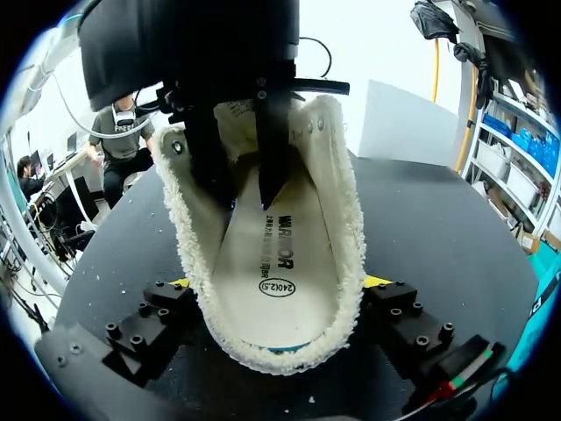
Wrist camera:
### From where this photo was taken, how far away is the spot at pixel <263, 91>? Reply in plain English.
About 8.5cm.

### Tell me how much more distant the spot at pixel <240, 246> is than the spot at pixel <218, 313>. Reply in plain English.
Depth difference is 4.5cm.

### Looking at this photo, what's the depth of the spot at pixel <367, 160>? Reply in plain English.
Looks like 29.1cm.

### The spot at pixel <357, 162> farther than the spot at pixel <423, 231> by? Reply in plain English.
The spot at pixel <357, 162> sits 12.6cm further back.

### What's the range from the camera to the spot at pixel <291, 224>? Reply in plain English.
12.0cm from the camera.

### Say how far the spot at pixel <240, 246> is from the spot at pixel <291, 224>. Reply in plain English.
About 3.6cm, straight-line.

